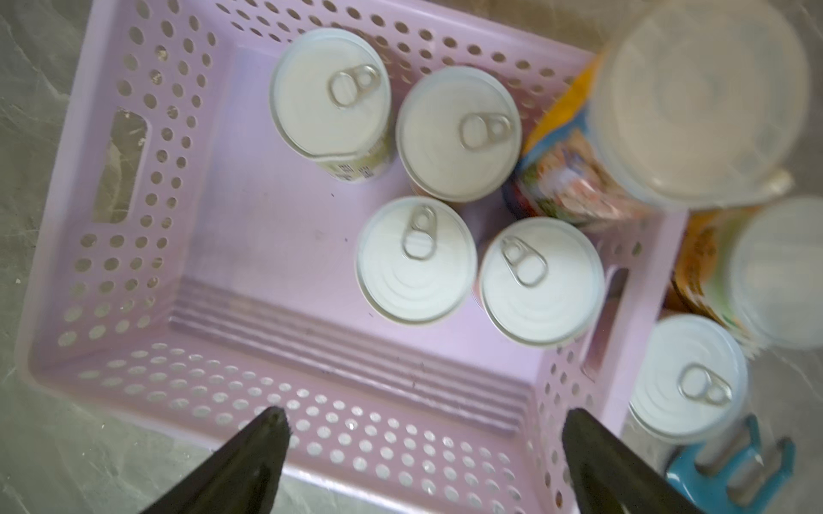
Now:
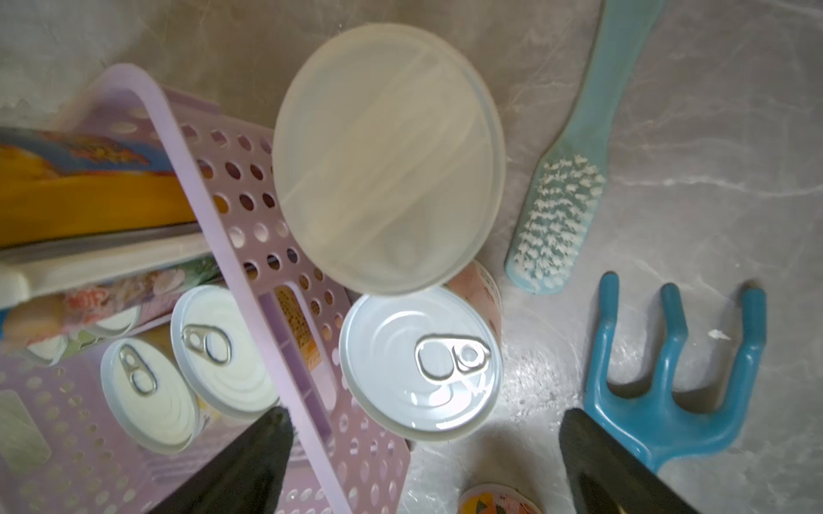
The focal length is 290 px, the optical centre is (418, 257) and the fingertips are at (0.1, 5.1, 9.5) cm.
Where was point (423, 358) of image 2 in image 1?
[687, 377]
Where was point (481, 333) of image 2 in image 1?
[731, 385]
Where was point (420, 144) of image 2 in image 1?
out of view
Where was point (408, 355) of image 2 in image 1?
[677, 368]
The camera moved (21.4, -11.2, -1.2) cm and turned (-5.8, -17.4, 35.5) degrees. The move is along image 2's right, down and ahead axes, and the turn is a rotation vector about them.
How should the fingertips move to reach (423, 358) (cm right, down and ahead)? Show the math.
Same point in image 1: (687, 377)
Lens distortion: small
Without the rotation = (687, 377) rotated by (5.8, 17.4, -35.5) degrees = (945, 98)
Shift in x = 945 − 423 = 522 px
Pixels from centre = 945 − 418 = 527 px
Depth = (focal length × move right − pixels from centre × move ahead) ÷ shift = (290 × 21.4 − 527 × (-1.2)) ÷ 522 = (6206 − (-632.4)) ÷ 522 = 6838.4 ÷ 522 = 13.1 cm
Right of the camera ≈ 0.2 cm
Down from the camera ≈ 4.3 cm
Offset = (right, down, depth) − fingertips = (0.2, 4.3, 13.1) − (0.1, 5.1, 9.5) = (0.1, -0.8, 3.6) cm
Is that point where the fingertips would close? no
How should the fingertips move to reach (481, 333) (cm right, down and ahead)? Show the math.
Same point in image 1: (731, 385)
Lens distortion: small
Without the rotation = (731, 385) rotated by (5.8, 17.4, -35.5) degrees = (1047, 57)
Shift in x = 1047 − 481 = 566 px
Pixels from centre = 1047 − 418 = 629 px
Depth = (focal length × move right − pixels from centre × move ahead) ÷ shift = (290 × 21.4 − 629 × (-1.2)) ÷ 566 = (6206 − (-754.8)) ÷ 566 = 6960.8 ÷ 566 = 12.3 cm
Right of the camera ≈ 2.6 cm
Down from the camera ≈ 3.0 cm
Offset = (right, down, depth) − fingertips = (2.6, 3.0, 12.3) − (0.1, 5.1, 9.5) = (2.5, -2.1, 2.8) cm
Is that point where the fingertips would close? no
